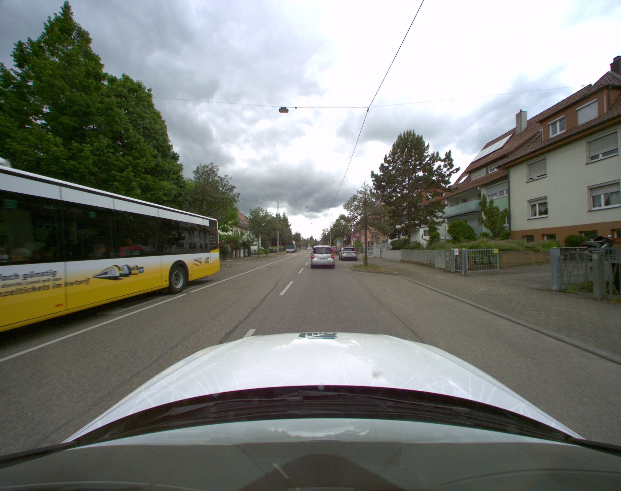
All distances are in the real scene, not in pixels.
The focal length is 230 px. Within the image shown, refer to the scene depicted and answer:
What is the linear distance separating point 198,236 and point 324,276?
20.3ft

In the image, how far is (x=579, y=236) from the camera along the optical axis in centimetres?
1319

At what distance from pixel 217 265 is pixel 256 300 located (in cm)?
498

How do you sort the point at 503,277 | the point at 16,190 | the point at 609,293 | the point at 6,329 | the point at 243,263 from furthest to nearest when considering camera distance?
the point at 243,263
the point at 503,277
the point at 609,293
the point at 16,190
the point at 6,329

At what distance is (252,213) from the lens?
30.5 m

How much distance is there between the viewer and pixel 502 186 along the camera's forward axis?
22078mm

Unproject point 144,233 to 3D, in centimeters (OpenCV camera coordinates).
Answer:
(-630, -38, 861)

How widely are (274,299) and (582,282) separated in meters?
9.15

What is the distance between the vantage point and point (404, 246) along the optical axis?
20.4 m

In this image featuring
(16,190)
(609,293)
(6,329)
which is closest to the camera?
(6,329)

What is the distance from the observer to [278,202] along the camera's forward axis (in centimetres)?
4658

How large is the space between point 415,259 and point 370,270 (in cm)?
517

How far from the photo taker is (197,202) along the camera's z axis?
15486 millimetres

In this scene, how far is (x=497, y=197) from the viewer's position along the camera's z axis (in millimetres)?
22690

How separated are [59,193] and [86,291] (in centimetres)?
196

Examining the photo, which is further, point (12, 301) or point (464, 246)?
point (464, 246)

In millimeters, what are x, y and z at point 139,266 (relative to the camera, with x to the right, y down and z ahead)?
(-4665, 578, 6164)

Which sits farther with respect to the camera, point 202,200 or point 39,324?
point 202,200

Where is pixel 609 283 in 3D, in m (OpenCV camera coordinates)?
(7.26, 0.97, 5.72)

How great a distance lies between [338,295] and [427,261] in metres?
10.1

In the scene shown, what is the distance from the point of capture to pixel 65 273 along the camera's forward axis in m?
4.37

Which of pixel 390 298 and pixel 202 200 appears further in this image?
pixel 202 200

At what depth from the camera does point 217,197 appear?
15024 millimetres
